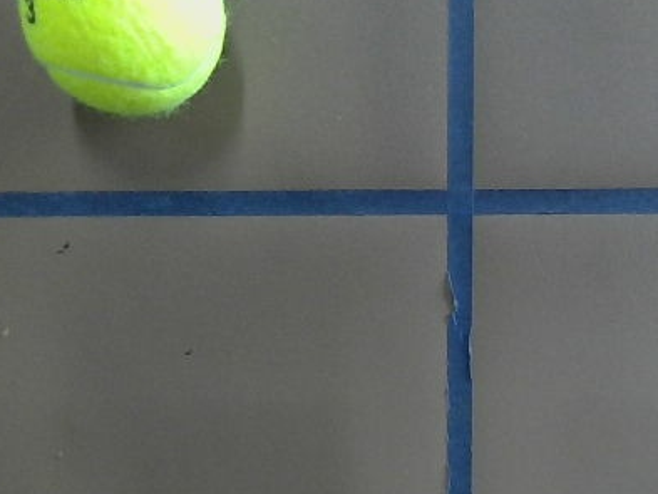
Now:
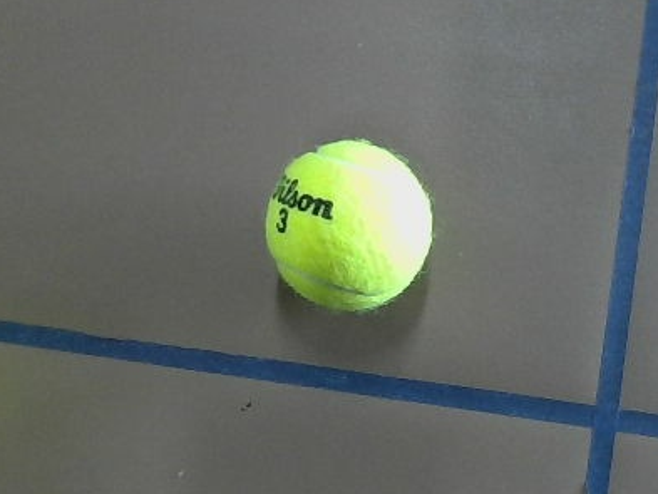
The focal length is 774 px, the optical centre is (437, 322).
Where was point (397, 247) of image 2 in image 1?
[175, 24]
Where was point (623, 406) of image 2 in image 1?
[477, 185]
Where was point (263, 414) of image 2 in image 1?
[84, 254]
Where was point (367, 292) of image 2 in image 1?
[151, 83]
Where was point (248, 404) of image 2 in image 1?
[66, 245]
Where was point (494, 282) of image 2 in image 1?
[317, 66]
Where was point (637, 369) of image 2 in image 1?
[487, 142]
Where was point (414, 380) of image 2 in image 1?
[245, 191]
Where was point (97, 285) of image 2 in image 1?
out of view
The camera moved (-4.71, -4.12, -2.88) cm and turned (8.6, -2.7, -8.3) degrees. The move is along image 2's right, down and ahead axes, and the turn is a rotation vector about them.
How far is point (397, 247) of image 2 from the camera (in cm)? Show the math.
Same point in image 1: (175, 24)
Lens distortion: small
Corrected for the turn = (175, 24) rotated by (-8.6, 2.7, 8.3) degrees = (261, 124)
Disparity in x = 261 − 397 = -136 px
Pixels from centre = 261 − 437 = -176 px
Depth = (focal length × move right − pixels from centre × move ahead) ÷ disparity = (774 × (-4.71) − (-176) × (-2.88)) ÷ (-136) = (-3645.54 − 506.88) ÷ (-136) = -4152.42 ÷ (-136) = 30.5 cm
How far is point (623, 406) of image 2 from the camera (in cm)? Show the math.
Same point in image 1: (477, 185)
Lens distortion: small
Corrected for the turn = (477, 185) rotated by (-8.6, 2.7, 8.3) degrees = (524, 312)
Disparity in x = 524 − 623 = -99 px
Pixels from centre = 524 − 437 = 87 px
Depth = (focal length × move right − pixels from centre × move ahead) ÷ disparity = (774 × (-4.71) − 87 × (-2.88)) ÷ (-99) = (-3645.54 − (-250.56)) ÷ (-99) = -3394.98 ÷ (-99) = 34.3 cm
